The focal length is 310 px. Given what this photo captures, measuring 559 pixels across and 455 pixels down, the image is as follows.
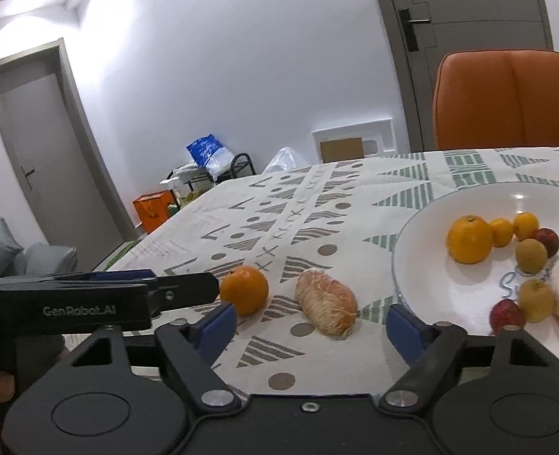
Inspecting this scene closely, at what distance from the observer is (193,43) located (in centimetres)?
172.9

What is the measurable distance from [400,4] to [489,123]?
1.092m

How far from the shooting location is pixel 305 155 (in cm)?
184.3

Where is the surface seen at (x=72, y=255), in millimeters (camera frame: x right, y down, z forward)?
(-1073, 137, 1356)

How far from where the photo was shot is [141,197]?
2.576 meters

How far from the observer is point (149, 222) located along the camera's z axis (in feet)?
8.489

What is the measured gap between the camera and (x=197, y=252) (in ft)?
1.257

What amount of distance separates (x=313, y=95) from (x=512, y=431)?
1.784 m

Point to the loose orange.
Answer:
[244,290]

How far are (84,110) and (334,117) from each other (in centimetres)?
212.0

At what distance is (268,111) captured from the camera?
1.798m

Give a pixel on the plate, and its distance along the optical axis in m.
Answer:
(441, 215), 0.237 m

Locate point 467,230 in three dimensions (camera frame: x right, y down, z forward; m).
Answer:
(0.138, 0.002, 0.203)

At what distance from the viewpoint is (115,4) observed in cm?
174.9

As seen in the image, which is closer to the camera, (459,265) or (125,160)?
(459,265)

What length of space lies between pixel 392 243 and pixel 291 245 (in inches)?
3.96

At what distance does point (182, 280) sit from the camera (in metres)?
0.165

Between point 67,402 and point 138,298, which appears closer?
point 67,402

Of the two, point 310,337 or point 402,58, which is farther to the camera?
point 402,58
